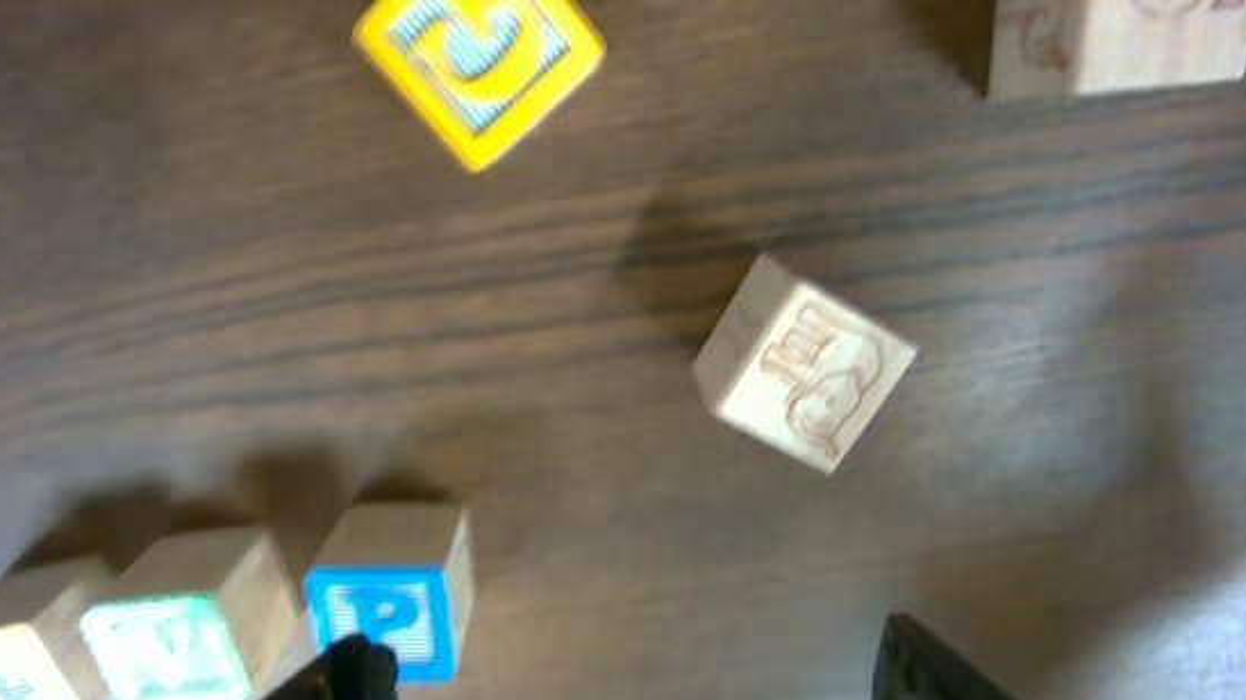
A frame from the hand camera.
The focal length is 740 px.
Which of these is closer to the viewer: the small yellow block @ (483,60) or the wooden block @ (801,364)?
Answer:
small yellow block
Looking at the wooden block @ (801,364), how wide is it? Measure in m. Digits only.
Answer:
0.038
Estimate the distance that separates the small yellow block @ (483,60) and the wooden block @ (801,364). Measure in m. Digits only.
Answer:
0.081
